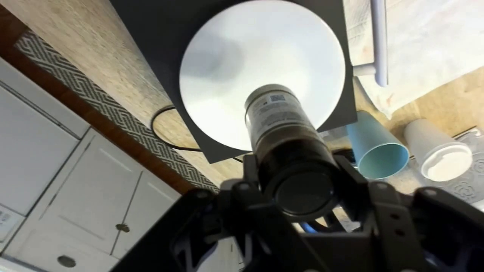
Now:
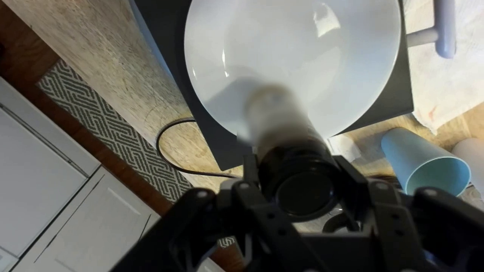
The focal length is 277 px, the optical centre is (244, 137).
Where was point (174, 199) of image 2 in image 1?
[163, 157]
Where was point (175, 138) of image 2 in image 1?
[167, 121]
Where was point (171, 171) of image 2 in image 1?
hidden
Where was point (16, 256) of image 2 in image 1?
[23, 214]
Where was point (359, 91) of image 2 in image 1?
[315, 112]
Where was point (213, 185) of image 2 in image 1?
[202, 158]
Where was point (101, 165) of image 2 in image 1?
[91, 127]
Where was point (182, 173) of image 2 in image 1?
[174, 149]
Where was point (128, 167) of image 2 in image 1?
[117, 127]
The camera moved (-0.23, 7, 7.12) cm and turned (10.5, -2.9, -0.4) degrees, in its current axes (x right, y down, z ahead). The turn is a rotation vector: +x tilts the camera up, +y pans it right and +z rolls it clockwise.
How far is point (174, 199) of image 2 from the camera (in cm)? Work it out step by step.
Match in image 1: (163, 157)
Lens distortion: small
Corrected for the turn = (163, 157) rotated by (-10.5, 2.9, 0.4) degrees = (176, 208)
Parallax in y = 208 - 199 = 9 px, too small to triangulate
Depth by eye ≈ 168.8 cm
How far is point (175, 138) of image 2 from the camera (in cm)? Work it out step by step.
Match in image 1: (167, 121)
Lens distortion: small
Corrected for the turn = (167, 121) rotated by (-10.5, 2.9, 0.4) degrees = (181, 171)
Parallax in y = 171 - 138 = 33 px
Pixels from centre = 171 - 137 = 34 px
Depth = (focal length * move down - pixels from centre * move ahead) / parallax = (277 * 7 - 34 * 7.12) / 33 = (1939 - 242.08) / 33 = 1696.92 / 33 = 51.4 cm
